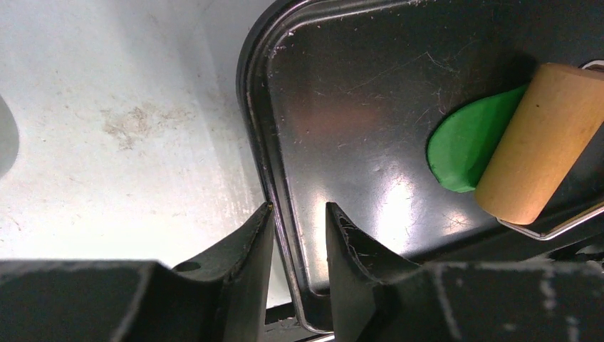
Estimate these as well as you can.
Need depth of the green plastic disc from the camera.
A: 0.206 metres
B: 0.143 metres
A: 0.206 metres
